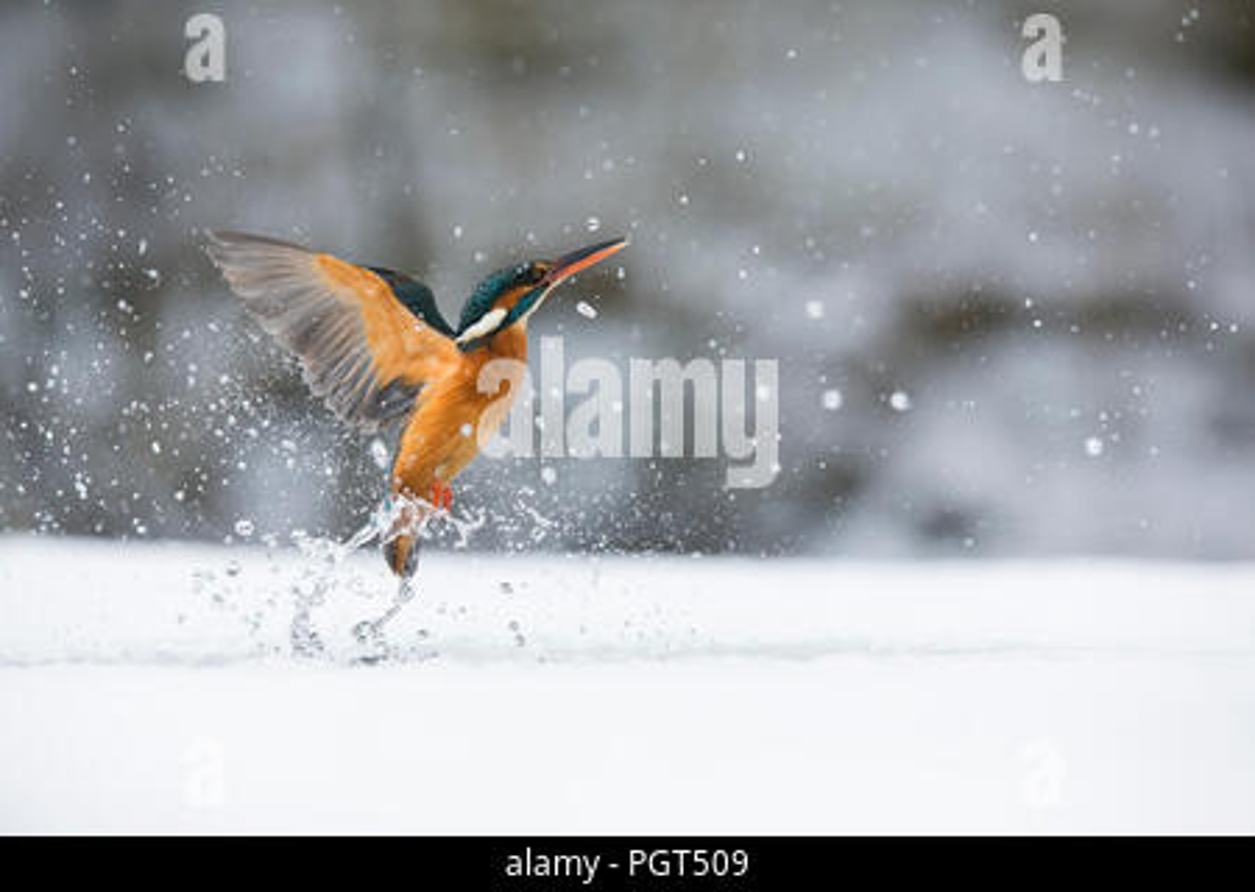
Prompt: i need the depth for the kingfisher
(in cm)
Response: It's roughly 54.1 cm from the lens.

